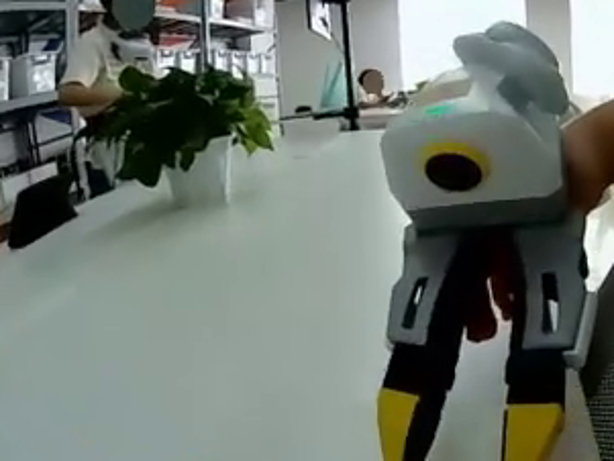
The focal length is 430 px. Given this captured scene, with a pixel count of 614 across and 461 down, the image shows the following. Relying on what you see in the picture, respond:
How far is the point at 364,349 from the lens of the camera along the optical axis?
307mm

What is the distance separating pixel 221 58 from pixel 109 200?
314.0cm

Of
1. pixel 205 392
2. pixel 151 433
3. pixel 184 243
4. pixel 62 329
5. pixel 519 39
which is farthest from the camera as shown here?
pixel 184 243

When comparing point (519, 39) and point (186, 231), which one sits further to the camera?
point (186, 231)

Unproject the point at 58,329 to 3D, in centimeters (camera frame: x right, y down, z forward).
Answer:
(-28.1, 9.5, 41.2)

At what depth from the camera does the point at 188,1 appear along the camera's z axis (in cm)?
349.2

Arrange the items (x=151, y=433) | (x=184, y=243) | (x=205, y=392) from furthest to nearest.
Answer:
(x=184, y=243), (x=205, y=392), (x=151, y=433)

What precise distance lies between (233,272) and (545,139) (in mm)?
395

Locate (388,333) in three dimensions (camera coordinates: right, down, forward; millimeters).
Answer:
(38, 48, 196)

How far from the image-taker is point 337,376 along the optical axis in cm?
28.0

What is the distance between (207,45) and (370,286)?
11.963ft

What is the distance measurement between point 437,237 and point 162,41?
412.8cm

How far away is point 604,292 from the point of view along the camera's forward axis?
0.852 feet

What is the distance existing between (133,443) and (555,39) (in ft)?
20.269

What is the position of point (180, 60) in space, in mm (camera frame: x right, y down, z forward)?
(-1123, -1431, 3362)

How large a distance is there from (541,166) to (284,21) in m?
6.284

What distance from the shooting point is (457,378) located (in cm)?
25.5

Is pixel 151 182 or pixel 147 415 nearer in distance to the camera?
pixel 147 415

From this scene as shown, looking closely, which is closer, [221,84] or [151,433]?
[151,433]

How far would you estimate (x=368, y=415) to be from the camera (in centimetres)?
23.9

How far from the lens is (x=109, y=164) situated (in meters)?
1.390

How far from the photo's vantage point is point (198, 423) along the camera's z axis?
25.2 centimetres

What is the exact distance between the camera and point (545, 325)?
0.148m
